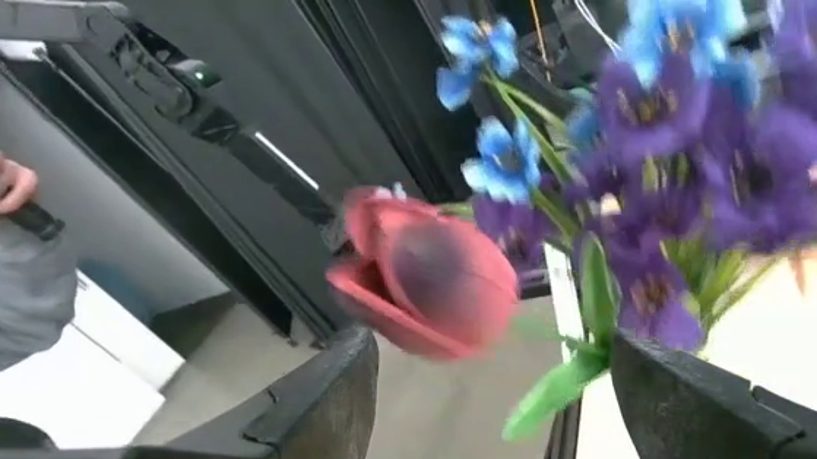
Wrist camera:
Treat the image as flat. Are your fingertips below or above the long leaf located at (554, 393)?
In the image, the fingertips are above the long leaf located at (554, 393).
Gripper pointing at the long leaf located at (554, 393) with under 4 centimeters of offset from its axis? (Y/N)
N
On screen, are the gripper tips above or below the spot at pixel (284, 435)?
The gripper tips appear above the spot at pixel (284, 435) in the 2D image.
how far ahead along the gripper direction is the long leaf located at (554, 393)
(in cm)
5.4 centimeters in the pointing direction.
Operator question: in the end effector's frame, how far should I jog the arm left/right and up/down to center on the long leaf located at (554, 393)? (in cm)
You'd move 2.6 centimeters right and 5.3 centimeters down.
